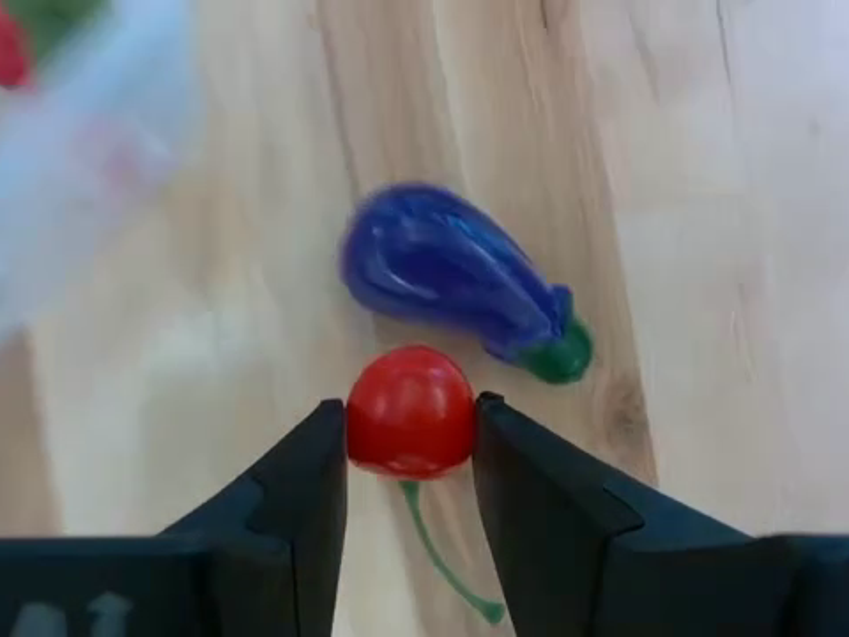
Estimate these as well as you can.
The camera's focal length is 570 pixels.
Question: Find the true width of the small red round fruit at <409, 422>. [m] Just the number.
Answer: 0.022

